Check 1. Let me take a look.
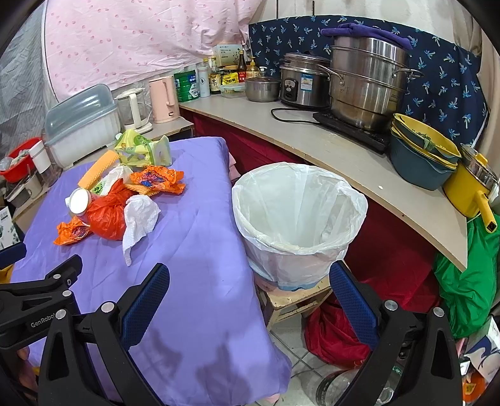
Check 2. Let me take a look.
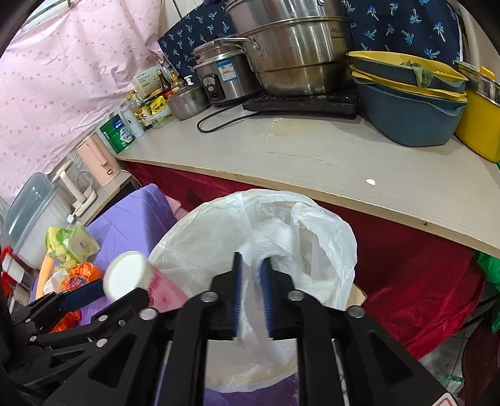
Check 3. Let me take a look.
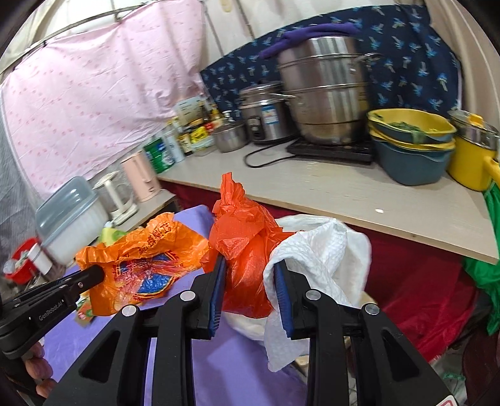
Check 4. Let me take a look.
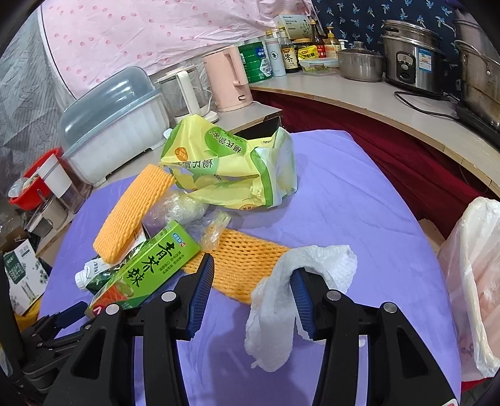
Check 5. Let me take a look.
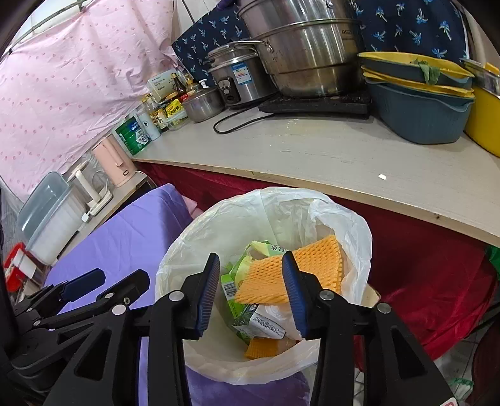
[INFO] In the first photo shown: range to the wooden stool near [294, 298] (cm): 47
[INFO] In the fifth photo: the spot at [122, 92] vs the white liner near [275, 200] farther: spot at [122, 92]
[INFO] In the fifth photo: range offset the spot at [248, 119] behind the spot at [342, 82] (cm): 21
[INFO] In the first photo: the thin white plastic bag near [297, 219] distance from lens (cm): 52
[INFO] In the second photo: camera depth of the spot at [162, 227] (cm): 42
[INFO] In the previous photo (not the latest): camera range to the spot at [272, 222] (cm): 23
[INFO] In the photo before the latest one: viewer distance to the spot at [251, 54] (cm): 64
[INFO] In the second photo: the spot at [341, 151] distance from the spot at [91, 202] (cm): 91
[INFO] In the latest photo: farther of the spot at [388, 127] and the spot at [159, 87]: spot at [159, 87]
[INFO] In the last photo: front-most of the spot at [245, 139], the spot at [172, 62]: spot at [245, 139]
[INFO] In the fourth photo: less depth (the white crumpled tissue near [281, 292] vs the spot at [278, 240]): white crumpled tissue near [281, 292]
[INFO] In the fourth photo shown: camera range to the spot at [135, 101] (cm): 46
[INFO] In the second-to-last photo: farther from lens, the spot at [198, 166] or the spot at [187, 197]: spot at [187, 197]
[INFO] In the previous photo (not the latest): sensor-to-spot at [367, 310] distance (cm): 7
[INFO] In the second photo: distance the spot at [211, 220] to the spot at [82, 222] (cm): 67
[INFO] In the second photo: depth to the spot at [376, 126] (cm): 29
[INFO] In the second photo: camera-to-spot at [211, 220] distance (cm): 30
